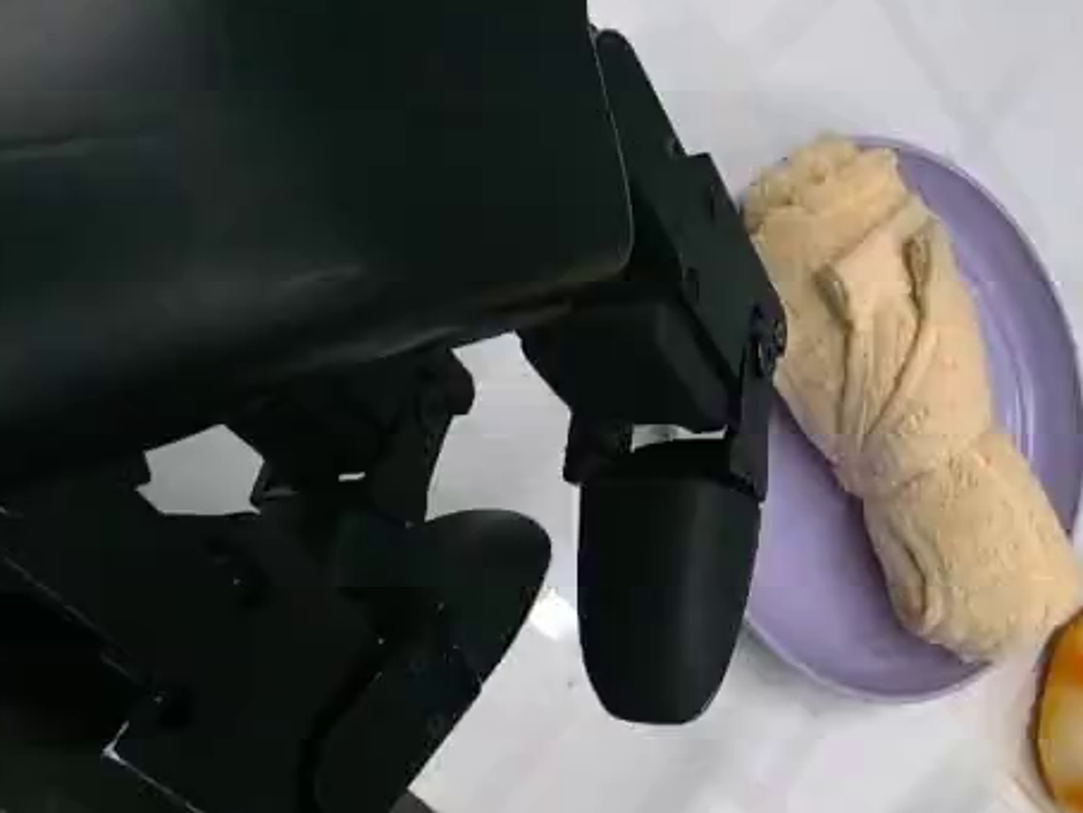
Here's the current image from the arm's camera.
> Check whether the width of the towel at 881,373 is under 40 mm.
nope
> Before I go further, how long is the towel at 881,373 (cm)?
18 cm
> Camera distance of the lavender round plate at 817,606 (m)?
0.33 m
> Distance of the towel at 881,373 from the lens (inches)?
11 in
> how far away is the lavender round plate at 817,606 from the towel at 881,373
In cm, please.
9 cm
